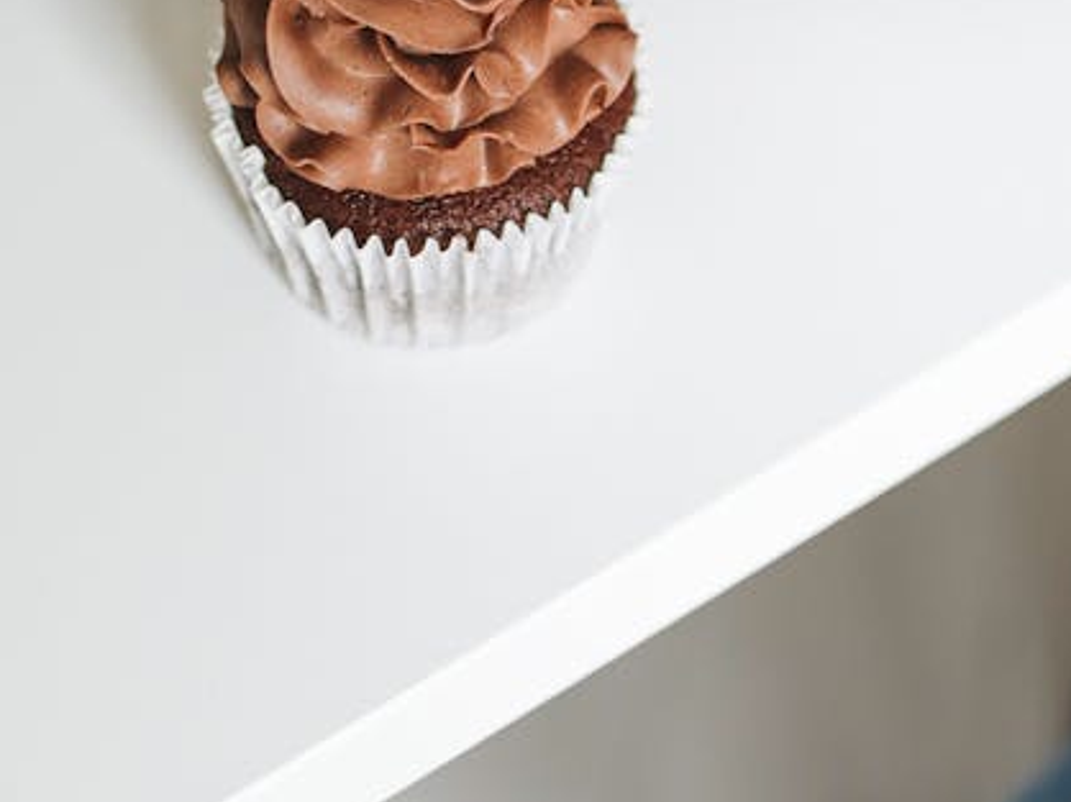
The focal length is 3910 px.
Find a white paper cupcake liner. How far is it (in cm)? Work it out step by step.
Location: (426, 270)
Opposite edges: (254, 224), (572, 275)
Size in pixels = √((572 - 254)² + (275 - 224)²) = 322 px
Real size ≈ 5.1 cm
Distance from the camera = focal length × real size / size in pixels = 3910 × 5.1 / 322 = 61.9 cm
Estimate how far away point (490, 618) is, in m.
0.603
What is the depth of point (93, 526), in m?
0.611
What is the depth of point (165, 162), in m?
0.656
